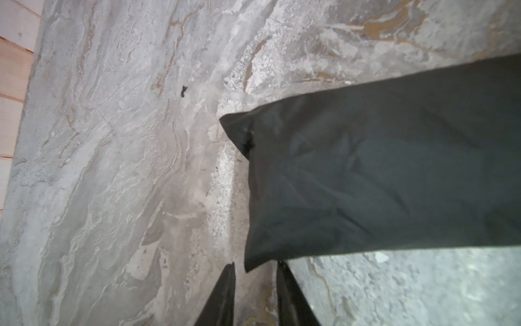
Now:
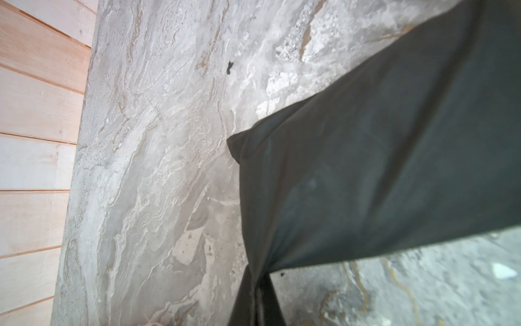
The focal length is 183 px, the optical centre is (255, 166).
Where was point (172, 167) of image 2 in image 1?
[126, 183]
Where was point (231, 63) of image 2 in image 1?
[185, 87]
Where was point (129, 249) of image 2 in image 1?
[78, 270]
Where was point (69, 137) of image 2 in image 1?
[3, 149]
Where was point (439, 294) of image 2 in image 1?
[344, 279]
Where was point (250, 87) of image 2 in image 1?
[202, 111]
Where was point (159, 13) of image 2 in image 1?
[114, 30]
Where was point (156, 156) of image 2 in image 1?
[109, 173]
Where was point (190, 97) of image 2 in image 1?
[146, 115]
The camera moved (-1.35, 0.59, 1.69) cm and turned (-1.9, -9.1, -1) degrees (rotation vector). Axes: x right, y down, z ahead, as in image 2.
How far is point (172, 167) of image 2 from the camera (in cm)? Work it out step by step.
In image 1: (126, 183)
Lens distortion: small
Without the rotation = (126, 183) rotated by (1.9, 9.1, 1) degrees = (165, 174)
Shift in x = 165 - 172 = -7 px, too small to triangulate
Estimated depth ~ 15.2 cm
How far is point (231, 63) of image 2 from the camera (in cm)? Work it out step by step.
In image 1: (185, 87)
Lens distortion: small, but non-square pixels can throw off triangulation
Estimated depth ~ 13.3 cm
